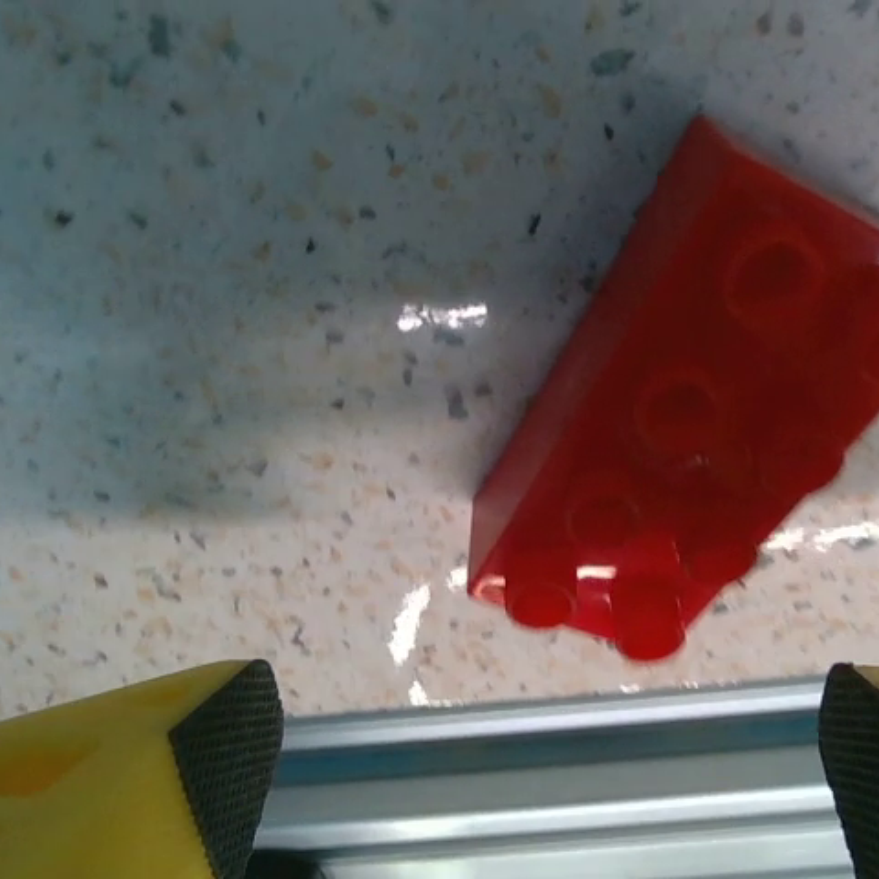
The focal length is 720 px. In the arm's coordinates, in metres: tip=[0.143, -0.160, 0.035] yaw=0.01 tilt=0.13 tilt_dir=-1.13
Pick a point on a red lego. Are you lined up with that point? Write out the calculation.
Red lego: at (762, 319)
Where the gripper would land: (541, 550)
Error right in the image ≈ 0.021 m
Error up in the image ≈ 0.052 m
Image right, in the arm's axes = (cos(yaw), sin(yaw)) = (cos(0.01), sin(0.01)) = (1.000, 0.010)
Image up, in the arm's axes = (-sin(yaw), cos(yaw)) = (-0.010, 1.000)
Move = error right × image right + error up × image up = 0.021 × (1.000, 0.010) + 0.052 × (-0.010, 1.000) = (0.020, 0.052) m
Goal = tip + move = (0.143, -0.160) + (0.020, 0.052) = (0.163, -0.108) m
Distance to move = √(0.020² + 0.052²) = 0.056 m
Lined up (within 0.02 m)? 0.056 ≥ 0.02, so no
